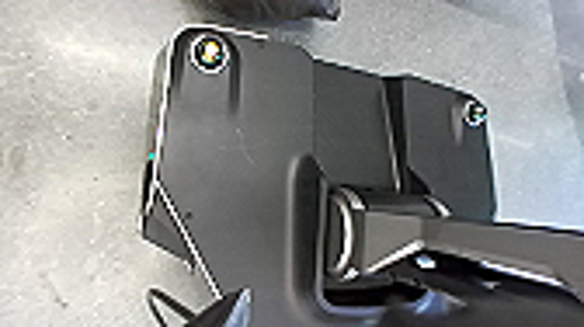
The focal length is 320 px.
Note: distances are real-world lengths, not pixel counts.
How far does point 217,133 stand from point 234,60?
0.12 metres

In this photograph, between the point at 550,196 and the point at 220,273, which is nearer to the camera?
the point at 220,273

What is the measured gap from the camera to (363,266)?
0.38m

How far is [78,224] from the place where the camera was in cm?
65.8

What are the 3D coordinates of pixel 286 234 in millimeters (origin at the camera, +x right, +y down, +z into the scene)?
(-7, 102, 453)

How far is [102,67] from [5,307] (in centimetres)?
51.4

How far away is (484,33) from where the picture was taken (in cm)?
115.4

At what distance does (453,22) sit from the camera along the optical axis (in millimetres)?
1094

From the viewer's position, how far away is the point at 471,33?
112.6 centimetres

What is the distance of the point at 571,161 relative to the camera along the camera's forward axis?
1325 millimetres

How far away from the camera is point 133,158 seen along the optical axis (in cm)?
69.7

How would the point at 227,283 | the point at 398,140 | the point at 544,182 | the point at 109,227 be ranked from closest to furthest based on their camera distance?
the point at 227,283, the point at 398,140, the point at 109,227, the point at 544,182

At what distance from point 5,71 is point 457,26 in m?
1.28

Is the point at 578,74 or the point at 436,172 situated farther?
the point at 578,74

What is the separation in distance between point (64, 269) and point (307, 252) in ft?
1.76

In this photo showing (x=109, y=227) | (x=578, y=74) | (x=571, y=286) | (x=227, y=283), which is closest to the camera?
(x=571, y=286)

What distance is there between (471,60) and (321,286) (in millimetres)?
1053

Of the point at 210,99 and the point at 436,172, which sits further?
the point at 436,172

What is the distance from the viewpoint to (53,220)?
0.64 metres

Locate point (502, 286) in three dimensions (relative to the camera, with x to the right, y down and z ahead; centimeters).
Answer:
(18.2, 10.7, 27.2)

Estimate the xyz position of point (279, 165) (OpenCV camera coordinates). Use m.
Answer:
(-0.018, 0.002, 0.473)

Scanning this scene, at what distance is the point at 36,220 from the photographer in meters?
0.63

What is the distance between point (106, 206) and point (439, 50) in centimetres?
108.5
